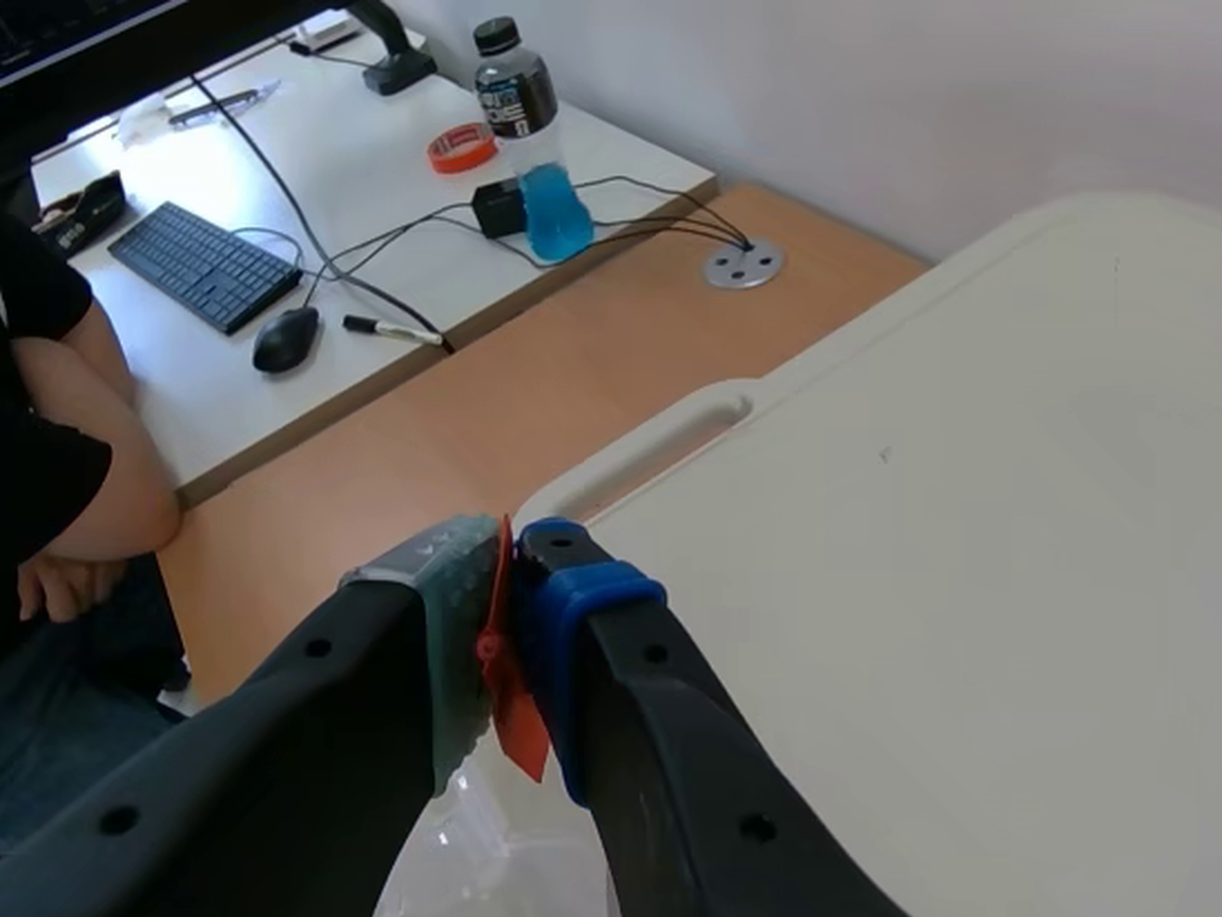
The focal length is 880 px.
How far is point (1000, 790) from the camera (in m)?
0.254
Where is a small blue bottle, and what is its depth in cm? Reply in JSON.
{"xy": [511, 79], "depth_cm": 76.3}
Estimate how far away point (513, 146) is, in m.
0.829
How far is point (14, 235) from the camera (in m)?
0.863
